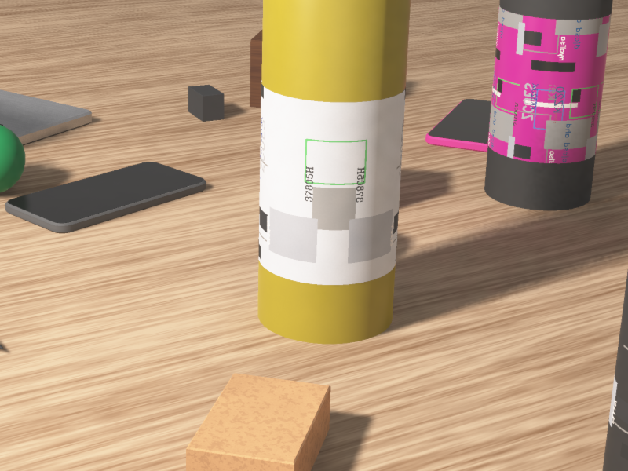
Compute the norm of the vector from the box @ (262,426) to the point at (533,161).
A. 460 millimetres
B. 797 millimetres
C. 1379 millimetres
Answer: A
Compute the norm of the vector from the block @ (206,103) to the phone @ (104,196).
A. 150 millimetres
B. 725 millimetres
C. 429 millimetres
D. 254 millimetres
Answer: D
Compute the norm of the vector from the point at (369,454) to the point at (283,188).
A. 86 millimetres
B. 180 millimetres
Answer: B
Compute the norm of the vector from the point at (371,304) to the point at (114,421).
A. 393 millimetres
B. 42 millimetres
C. 186 millimetres
D. 88 millimetres
Answer: C
Compute the norm of the vector from the point at (392,277) to the point at (380,330).
A. 10 millimetres
B. 19 millimetres
C. 35 millimetres
Answer: C
Farther one, the phone @ (104,196) or the box @ (262,426)?
A. the box
B. the phone
Answer: B
camera to the block @ (206,103) distance pls
A. 2039 millimetres
B. 1263 millimetres
C. 3293 millimetres
D. 782 millimetres
Answer: B
